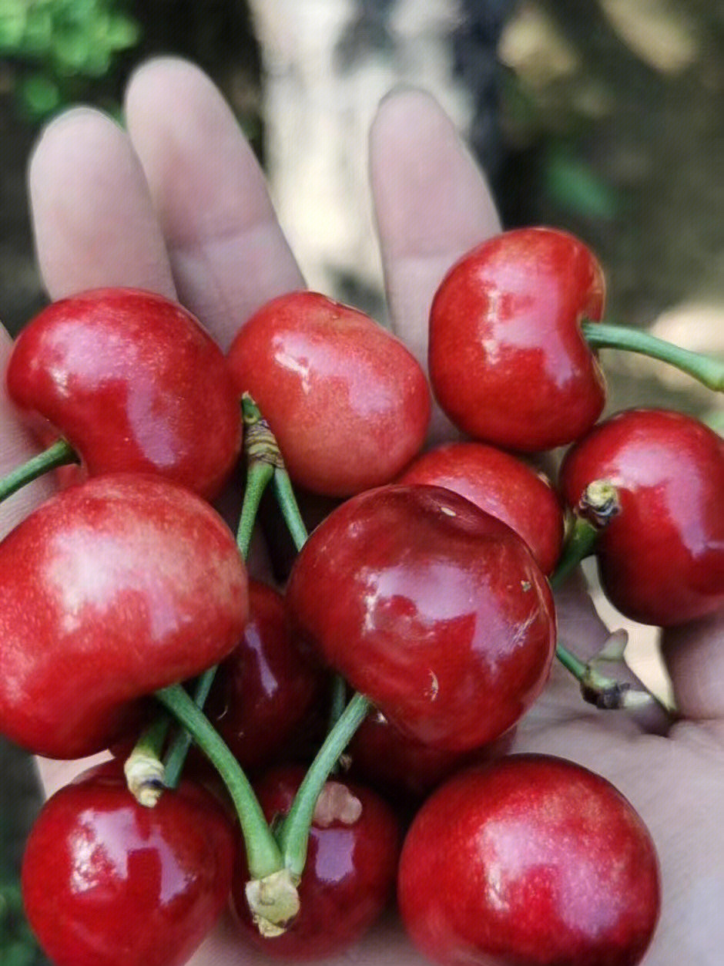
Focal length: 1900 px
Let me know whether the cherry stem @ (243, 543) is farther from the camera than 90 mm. yes
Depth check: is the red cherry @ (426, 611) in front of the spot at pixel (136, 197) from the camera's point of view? yes
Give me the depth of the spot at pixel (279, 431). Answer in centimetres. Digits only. 20.6
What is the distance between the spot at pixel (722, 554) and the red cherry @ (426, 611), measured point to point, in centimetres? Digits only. 4.6
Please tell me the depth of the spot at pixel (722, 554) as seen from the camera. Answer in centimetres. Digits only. 20.6
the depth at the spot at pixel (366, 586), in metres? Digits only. 0.176
